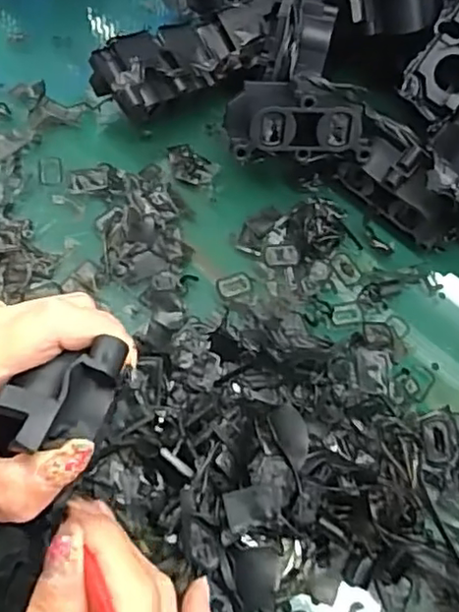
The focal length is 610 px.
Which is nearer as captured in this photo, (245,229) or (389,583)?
(389,583)

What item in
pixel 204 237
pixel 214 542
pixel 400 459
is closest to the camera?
pixel 214 542

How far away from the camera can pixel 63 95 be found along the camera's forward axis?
45.6cm

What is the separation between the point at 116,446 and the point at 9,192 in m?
0.189

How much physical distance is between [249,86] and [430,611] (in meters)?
0.330

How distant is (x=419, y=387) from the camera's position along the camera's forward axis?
1.350ft

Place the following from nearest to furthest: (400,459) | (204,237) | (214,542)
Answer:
(214,542), (400,459), (204,237)

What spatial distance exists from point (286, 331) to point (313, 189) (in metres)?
0.120

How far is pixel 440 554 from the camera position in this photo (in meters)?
0.357

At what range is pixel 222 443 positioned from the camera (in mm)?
353

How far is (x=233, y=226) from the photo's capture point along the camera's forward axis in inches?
17.25

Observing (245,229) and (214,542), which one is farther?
(245,229)

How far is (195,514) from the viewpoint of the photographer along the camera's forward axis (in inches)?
13.56

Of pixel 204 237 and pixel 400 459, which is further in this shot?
pixel 204 237

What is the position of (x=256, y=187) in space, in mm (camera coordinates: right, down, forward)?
(20, -94, 458)

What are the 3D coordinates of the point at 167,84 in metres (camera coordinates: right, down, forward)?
(-0.045, -0.164, 0.421)

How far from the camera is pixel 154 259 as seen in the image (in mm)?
412

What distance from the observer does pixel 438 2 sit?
1.317ft

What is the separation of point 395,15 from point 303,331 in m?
0.233

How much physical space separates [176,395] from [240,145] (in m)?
0.165

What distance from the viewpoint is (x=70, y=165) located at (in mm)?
434

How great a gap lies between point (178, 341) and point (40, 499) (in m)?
0.183

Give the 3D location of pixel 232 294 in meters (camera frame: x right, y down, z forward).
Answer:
(0.002, -0.012, 0.414)
